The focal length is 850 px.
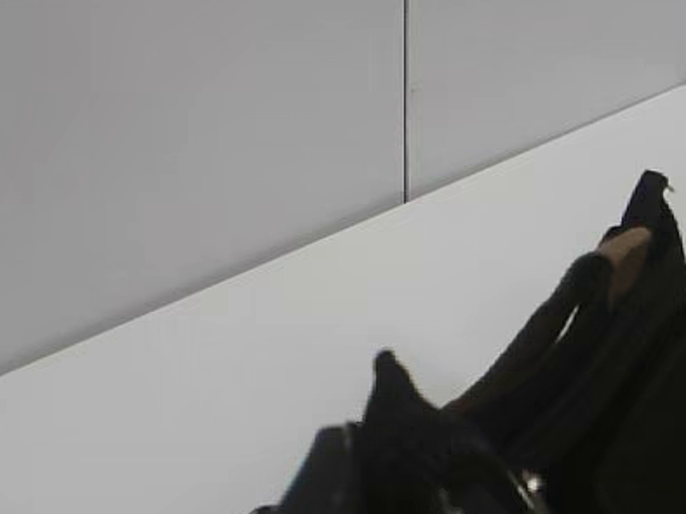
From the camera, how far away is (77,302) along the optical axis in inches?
21.69

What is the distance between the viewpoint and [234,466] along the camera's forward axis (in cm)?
45.5

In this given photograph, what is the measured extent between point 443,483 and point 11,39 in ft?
1.38

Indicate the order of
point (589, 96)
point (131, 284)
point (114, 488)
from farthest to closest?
1. point (589, 96)
2. point (131, 284)
3. point (114, 488)

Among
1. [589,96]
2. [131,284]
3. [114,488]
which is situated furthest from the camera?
[589,96]

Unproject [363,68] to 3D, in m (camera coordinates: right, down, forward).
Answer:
(0.014, -0.130, 0.590)

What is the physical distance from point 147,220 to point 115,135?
0.07 m

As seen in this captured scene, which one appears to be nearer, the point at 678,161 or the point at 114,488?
the point at 114,488

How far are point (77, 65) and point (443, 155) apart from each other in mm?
300

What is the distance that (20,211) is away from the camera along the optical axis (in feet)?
1.65

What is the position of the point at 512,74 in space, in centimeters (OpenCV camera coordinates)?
(13.5, -14.5, 67.5)

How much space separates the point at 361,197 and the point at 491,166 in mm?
119

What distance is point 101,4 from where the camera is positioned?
1.536 ft

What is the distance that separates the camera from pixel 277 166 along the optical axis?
1.936ft

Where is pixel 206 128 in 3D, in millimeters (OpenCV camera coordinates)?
(-86, -82, 545)

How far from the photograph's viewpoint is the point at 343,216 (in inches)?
25.25

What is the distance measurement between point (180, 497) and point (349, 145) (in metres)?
0.28

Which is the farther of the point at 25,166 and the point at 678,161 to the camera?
the point at 678,161

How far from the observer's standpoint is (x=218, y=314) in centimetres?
56.1

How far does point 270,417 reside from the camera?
481mm

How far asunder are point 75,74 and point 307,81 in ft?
0.51

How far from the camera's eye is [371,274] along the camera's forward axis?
582mm
